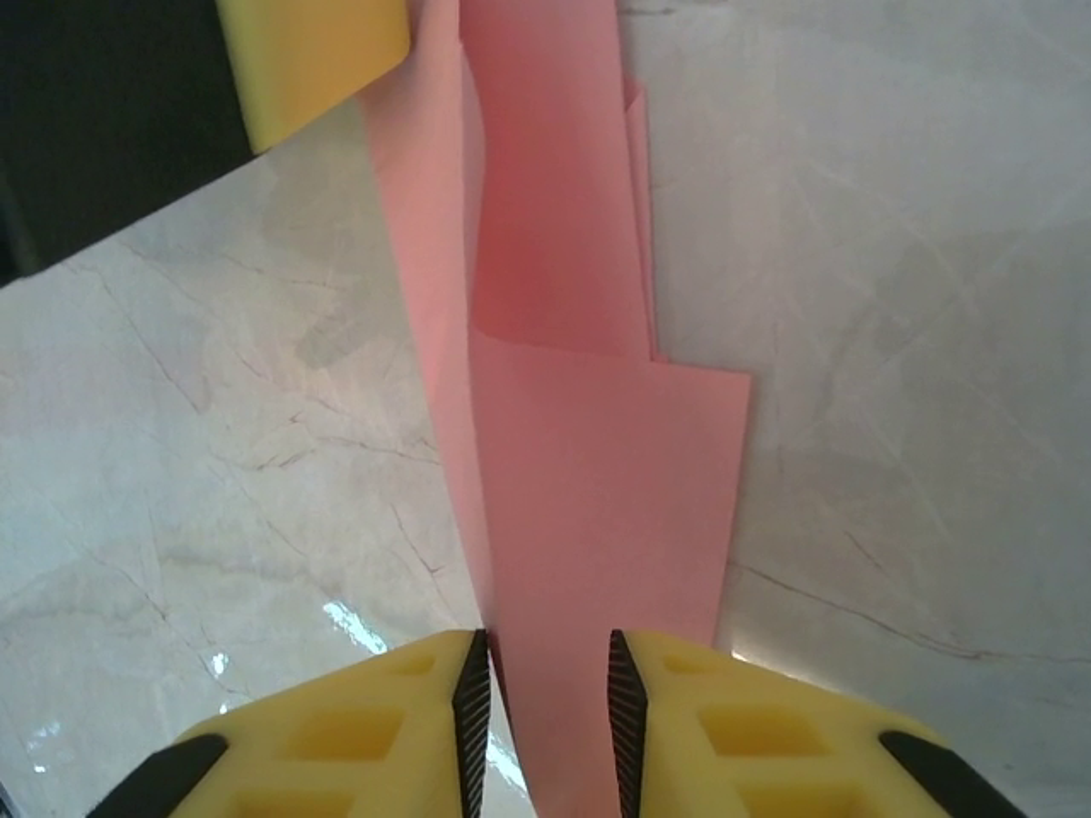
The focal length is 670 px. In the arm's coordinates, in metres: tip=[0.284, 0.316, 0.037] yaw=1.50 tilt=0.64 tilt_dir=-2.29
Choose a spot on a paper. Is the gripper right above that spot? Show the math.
Paper: at (592, 452)
Spot straight below the gripper: (619, 606)
Gap right in the image ≈ -0.005 m
Gap up in the image ≈ 0.027 m
Image right, in the arm's axes = (cos(yaw), sin(yaw)) = (cos(1.50), sin(1.50)) = (0.071, 0.997)
Image up, in the arm's axes = (-sin(yaw), cos(yaw)) = (-0.997, 0.071)
Move = gap right · image right + gap up · image up = -0.005 · (0.071, 0.997) + 0.027 · (-0.997, 0.071) = (-0.027, -0.003) m
Goal = tip + move = (0.284, 0.316) + (-0.027, -0.003) = (0.257, 0.313) m
Distance to move = √((-0.027)² + (-0.003)²) = 0.027 m
Lined up (within 0.02 m)? 0.027 ≥ 0.02, so no
